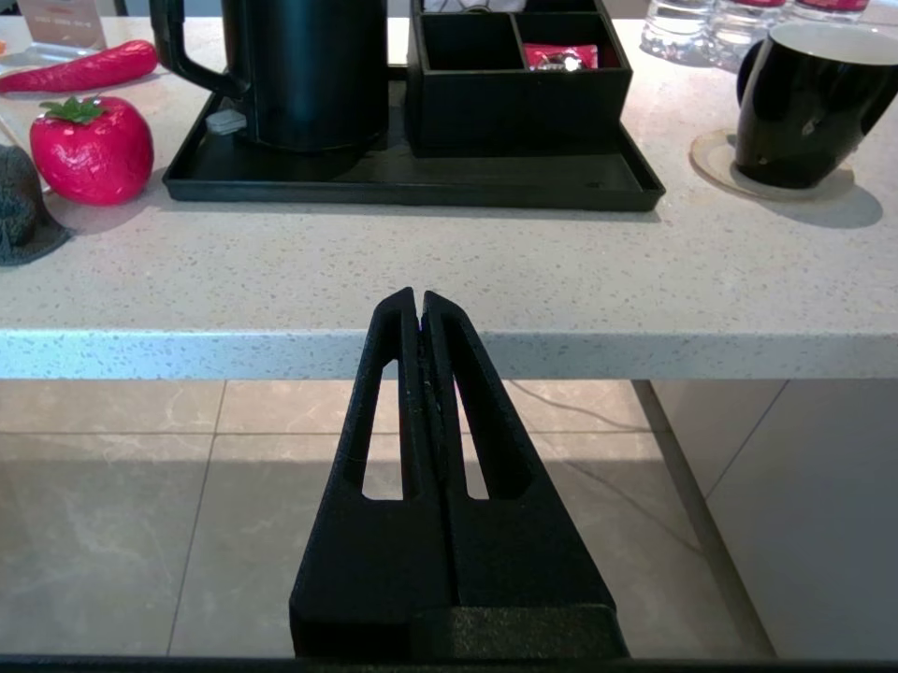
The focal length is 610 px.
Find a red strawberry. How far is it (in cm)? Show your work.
Location: (89, 136)
Edges: (91, 98), (91, 204)
Size in the image = 204 - 98 = 106 px
Actual size ≈ 7.0 cm
Distance = focal length · actual size / size in the image = 610 · 7.0 / 106 = 40.3 cm
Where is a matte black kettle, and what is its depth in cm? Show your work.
Location: (305, 45)
Edges: (180, 76), (386, 76)
Size in the image = 386 - 180 = 206 px
Actual size ≈ 16.6 cm
Distance = focal length · actual size / size in the image = 610 · 16.6 / 206 = 49.2 cm
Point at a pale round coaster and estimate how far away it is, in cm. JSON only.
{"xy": [713, 148], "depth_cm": 51.3}
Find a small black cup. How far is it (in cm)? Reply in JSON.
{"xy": [825, 71], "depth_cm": 40.2}
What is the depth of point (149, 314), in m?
0.354
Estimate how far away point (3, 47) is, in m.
0.710
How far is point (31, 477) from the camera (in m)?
1.377
